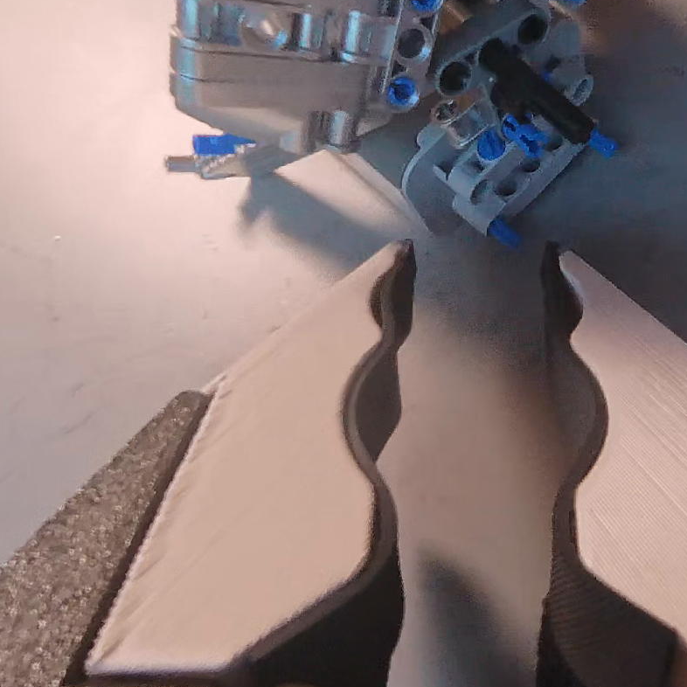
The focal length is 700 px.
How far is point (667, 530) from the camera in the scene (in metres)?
0.071

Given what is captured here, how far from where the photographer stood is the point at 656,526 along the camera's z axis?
0.071 m

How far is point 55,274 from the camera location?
8.86 inches

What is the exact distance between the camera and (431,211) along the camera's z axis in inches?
6.33
